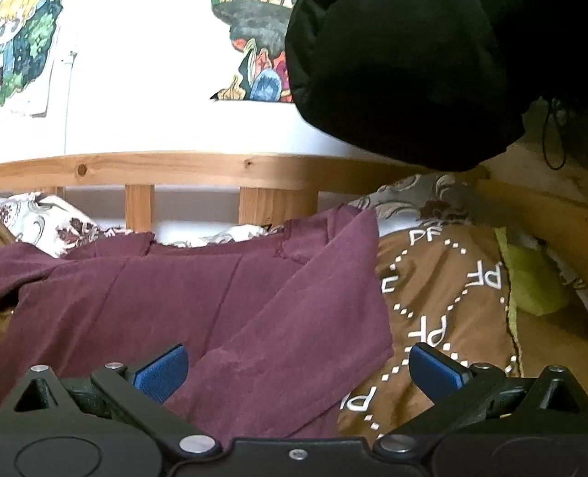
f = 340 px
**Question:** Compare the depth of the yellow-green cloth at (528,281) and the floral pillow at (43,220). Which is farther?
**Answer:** the floral pillow

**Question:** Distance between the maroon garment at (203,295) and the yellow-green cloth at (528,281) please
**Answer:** approx. 29.7 cm

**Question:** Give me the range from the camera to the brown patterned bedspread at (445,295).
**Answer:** approx. 24.4 cm

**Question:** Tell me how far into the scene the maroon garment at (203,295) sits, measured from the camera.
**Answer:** approx. 30.5 cm

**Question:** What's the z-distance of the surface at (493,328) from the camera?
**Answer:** approx. 21.2 cm

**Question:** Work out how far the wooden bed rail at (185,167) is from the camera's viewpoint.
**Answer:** approx. 49.1 cm

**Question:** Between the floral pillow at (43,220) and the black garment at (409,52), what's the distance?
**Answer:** approx. 55.1 cm

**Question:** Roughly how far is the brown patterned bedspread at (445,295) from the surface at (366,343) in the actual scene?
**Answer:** approx. 7.7 cm

